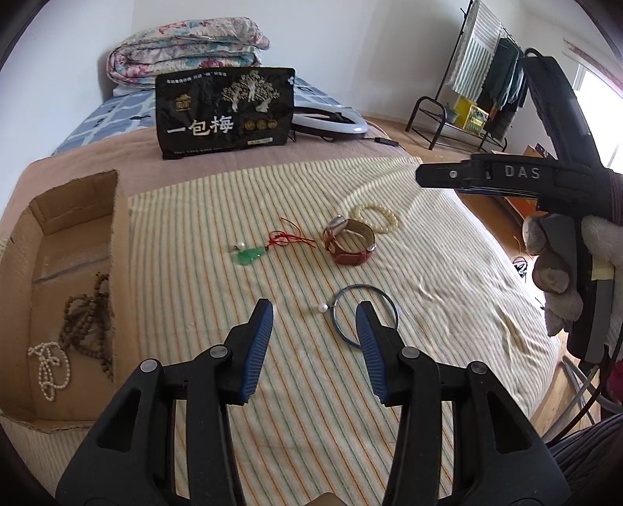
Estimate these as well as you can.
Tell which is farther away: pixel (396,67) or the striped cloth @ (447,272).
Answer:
Pixel (396,67).
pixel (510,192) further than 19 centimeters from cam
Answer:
No.
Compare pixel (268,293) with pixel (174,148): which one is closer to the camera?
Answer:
Pixel (268,293).
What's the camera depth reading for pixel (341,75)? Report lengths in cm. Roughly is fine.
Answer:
146 centimeters.
